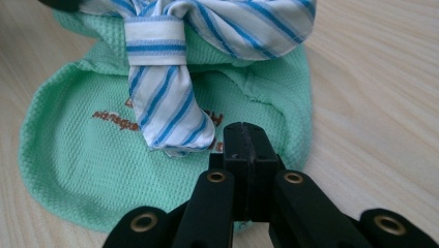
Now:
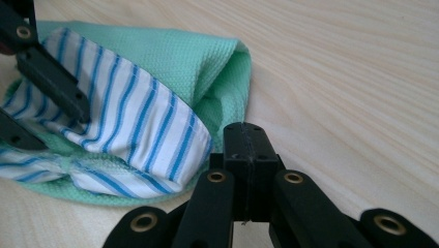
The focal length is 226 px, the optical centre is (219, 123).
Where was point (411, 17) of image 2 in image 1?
out of view
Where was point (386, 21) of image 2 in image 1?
out of view
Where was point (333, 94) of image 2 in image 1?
[401, 80]
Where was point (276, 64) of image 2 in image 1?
[333, 45]
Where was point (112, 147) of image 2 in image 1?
moved
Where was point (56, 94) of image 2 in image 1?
moved
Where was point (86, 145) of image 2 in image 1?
moved
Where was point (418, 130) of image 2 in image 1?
out of view
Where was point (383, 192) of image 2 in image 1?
out of view
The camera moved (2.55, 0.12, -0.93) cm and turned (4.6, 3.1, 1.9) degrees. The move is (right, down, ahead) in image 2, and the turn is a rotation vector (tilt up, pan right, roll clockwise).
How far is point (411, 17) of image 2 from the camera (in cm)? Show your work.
Same point in image 1: out of view, so can't triangulate
Depth ≈ 19.0 cm
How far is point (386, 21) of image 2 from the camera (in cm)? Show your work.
Same point in image 1: out of view, so can't triangulate
Depth ≈ 19.0 cm
